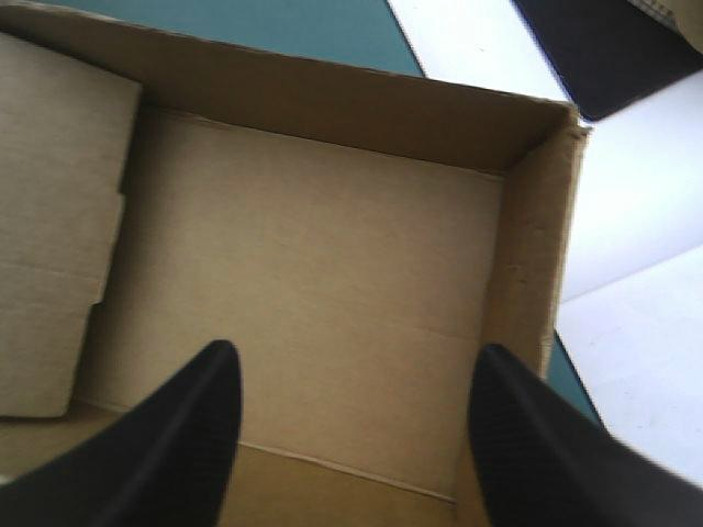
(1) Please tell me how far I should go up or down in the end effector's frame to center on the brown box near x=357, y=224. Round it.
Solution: Down 3 centimetres.
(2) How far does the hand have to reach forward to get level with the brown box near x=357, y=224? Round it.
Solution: ~19 centimetres.
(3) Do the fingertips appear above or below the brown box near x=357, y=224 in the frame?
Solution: Below.
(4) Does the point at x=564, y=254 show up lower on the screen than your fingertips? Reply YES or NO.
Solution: NO.
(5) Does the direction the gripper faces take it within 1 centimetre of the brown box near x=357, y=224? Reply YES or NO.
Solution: NO.
